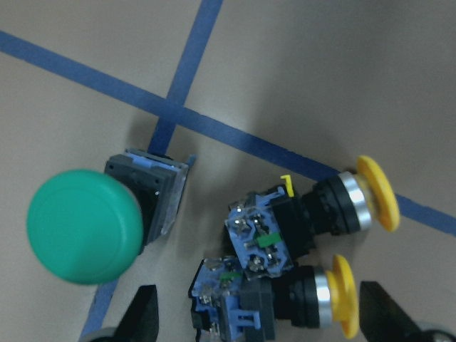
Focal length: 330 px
How far away is the green button at x=84, y=220 from the hand's fingertips? Give it in inches.

3.6 inches.

